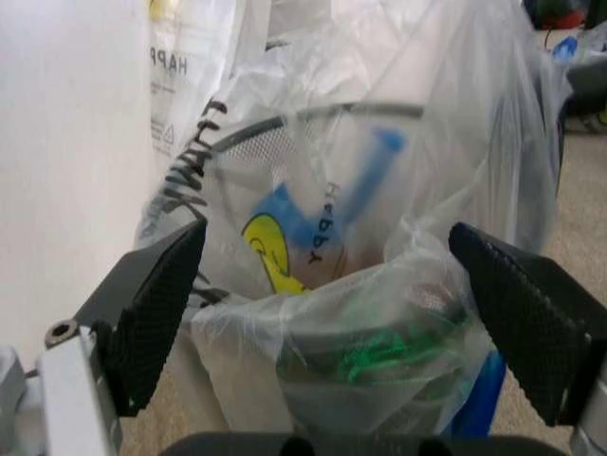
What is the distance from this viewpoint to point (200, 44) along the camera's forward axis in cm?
34.1

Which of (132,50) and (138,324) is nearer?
(138,324)

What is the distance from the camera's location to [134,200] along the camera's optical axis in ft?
1.355

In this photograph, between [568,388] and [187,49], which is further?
[187,49]

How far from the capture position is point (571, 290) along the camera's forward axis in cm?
8.0

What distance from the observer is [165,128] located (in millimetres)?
365

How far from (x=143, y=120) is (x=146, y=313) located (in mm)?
374

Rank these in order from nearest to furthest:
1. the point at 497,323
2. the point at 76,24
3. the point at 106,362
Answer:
the point at 106,362 → the point at 497,323 → the point at 76,24

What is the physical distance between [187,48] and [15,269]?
0.296 meters

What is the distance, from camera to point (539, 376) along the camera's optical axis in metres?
0.080

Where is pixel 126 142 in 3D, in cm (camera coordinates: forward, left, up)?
(39.0, 22.5, 8.3)

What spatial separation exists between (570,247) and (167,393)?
2.201ft

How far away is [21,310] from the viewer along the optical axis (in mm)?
390

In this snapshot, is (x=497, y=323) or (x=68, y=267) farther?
(x=68, y=267)

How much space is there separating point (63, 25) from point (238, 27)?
19.5 centimetres

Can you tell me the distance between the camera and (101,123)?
1.222ft

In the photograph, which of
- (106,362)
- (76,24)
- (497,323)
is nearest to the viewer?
(106,362)

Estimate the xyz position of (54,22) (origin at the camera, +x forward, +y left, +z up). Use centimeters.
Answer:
(33.0, 26.9, 16.8)

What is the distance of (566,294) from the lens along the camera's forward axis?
79 millimetres

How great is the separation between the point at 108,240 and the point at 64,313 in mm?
97

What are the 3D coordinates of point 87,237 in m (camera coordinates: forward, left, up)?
(0.400, 0.283, -0.009)

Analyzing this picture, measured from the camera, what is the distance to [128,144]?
1.286 feet

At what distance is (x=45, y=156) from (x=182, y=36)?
0.638 ft
